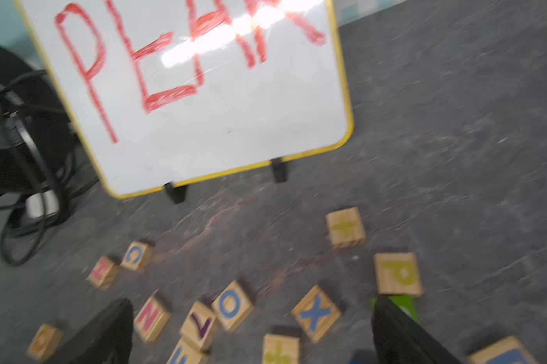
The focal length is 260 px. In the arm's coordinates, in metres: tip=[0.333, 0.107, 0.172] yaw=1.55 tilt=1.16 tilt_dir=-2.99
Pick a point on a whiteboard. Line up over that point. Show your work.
Whiteboard: pixel (255, 108)
Going straight down, the gripper lands at: (324, 358)
Gap right in the image ≈ -0.033 m
Gap up in the image ≈ 0.218 m
Image right, in the arm's axes = (cos(yaw), sin(yaw)) = (cos(1.55), sin(1.55)) = (0.021, 1.000)
Image up, in the arm's axes = (-sin(yaw), cos(yaw)) = (-1.000, 0.021)
Move = gap right × image right + gap up × image up = -0.033 × (0.021, 1.000) + 0.218 × (-1.000, 0.021) = (-0.219, -0.028) m
New position = tip + move = (0.333, 0.107) + (-0.219, -0.028) = (0.114, 0.079) m
Length of the move = √((-0.219)² + (-0.028)²) = 0.221 m
Lined up before moving (within 0.02 m)? 0.221 ≥ 0.02, so no
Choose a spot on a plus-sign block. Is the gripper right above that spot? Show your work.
Plus-sign block: pixel (280, 356)
Going straight down, the gripper lands at: (324, 358)
Gap right in the image ≈ -0.033 m
Gap up in the image ≈ 0.001 m
Image right, in the arm's axes = (cos(yaw), sin(yaw)) = (cos(1.55), sin(1.55)) = (0.021, 1.000)
Image up, in the arm's axes = (-sin(yaw), cos(yaw)) = (-1.000, 0.021)
Move = gap right × image right + gap up × image up = -0.033 × (0.021, 1.000) + 0.001 × (-1.000, 0.021) = (-0.002, -0.033) m
New position = tip + move = (0.333, 0.107) + (-0.002, -0.033) = (0.331, 0.074) m
Length of the move = √((-0.002)² + (-0.033)²) = 0.033 m
Lined up (within 0.02 m)? 0.033 ≥ 0.02, so no
